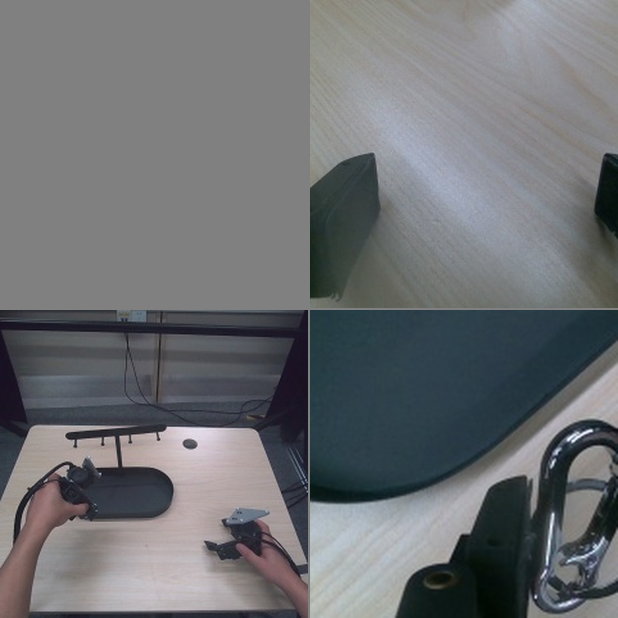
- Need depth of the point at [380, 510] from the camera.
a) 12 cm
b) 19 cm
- b
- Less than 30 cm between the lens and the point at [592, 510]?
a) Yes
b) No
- a
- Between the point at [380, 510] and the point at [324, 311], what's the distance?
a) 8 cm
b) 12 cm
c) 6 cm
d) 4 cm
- a
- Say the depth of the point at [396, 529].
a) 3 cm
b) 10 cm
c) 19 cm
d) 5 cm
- c
